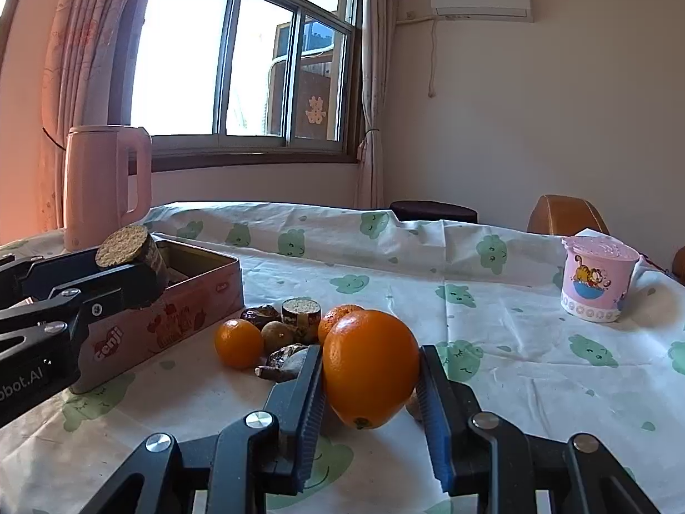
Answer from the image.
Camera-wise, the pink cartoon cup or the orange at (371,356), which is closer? The orange.
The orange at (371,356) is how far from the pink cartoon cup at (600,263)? Roughly 33.6 cm.
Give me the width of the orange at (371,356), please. Roughly 2.9 cm.
